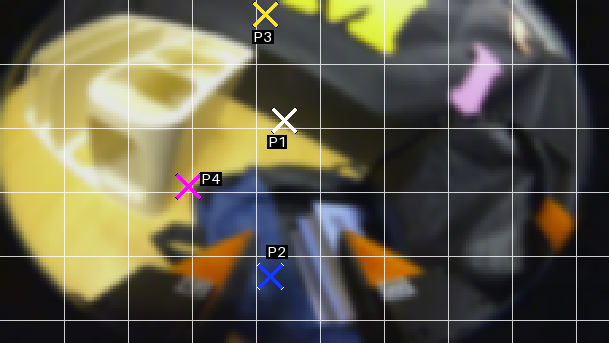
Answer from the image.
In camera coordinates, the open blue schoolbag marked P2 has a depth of 18.4 cm.
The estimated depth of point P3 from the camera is 35.0 cm.
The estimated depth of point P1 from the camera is 53.6 cm.
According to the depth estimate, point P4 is 23.1 cm from the camera.
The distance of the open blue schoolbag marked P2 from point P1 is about 45.8 cm.
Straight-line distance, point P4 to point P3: 50.2 cm.
